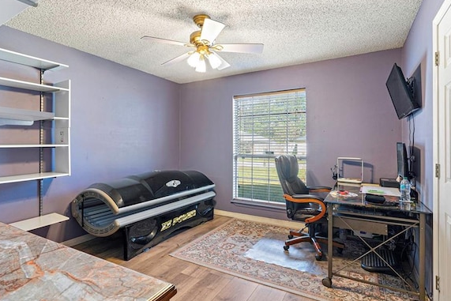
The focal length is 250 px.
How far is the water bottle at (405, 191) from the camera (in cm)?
225.0
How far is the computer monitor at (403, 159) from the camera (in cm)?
230.3
